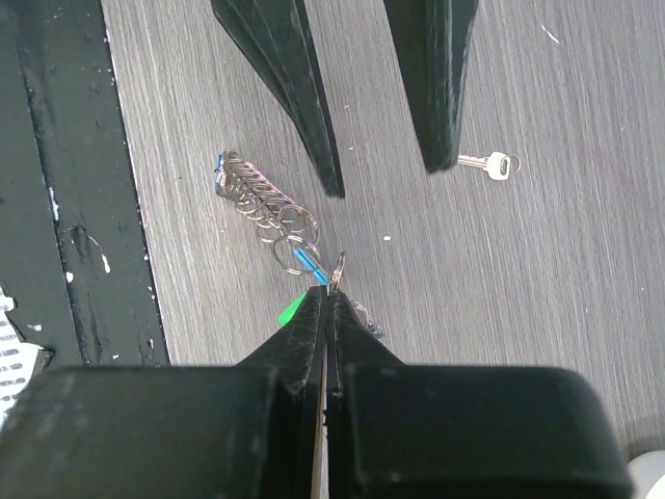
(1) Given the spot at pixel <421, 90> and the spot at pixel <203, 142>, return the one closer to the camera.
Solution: The spot at pixel <421, 90>
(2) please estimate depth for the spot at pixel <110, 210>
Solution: 12.0 inches
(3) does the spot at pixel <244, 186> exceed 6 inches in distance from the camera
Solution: Yep
